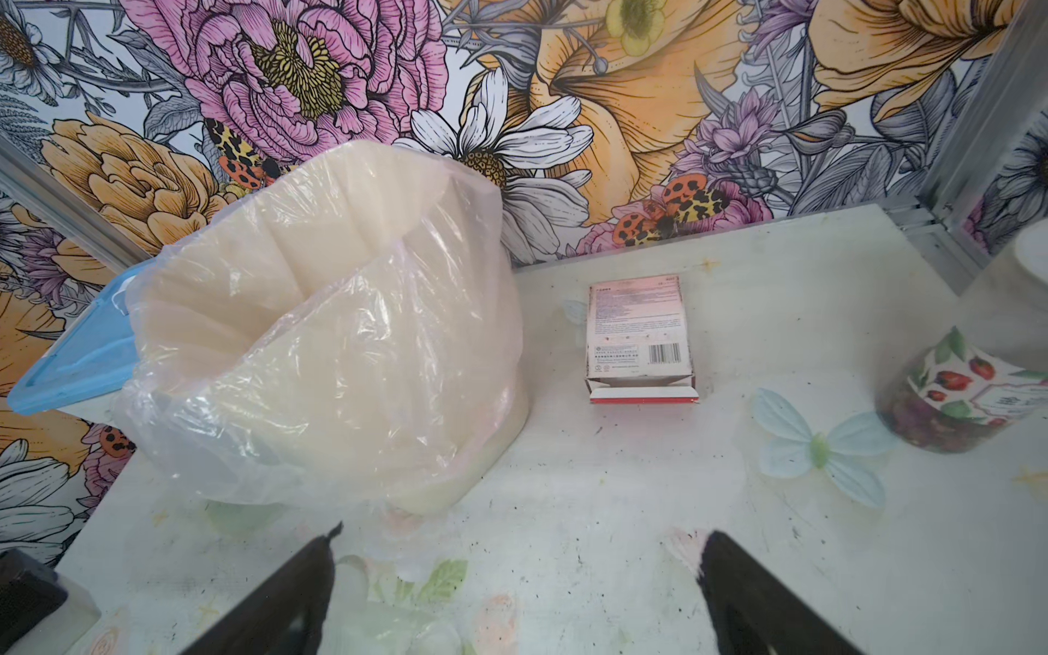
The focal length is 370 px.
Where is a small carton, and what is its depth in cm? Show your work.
Position in the image: (638, 356)
Edges: (587, 349), (687, 337)
Apparent span = sqrt((687 - 587)^2 + (349 - 337)^2) = 101 px
Real span: about 10.0 cm
Depth = focal length * real span / apparent span = 370 * 10.0 / 101 = 36.6 cm
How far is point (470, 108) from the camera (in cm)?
44.9
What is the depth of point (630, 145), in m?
0.467
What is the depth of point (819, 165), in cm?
46.4
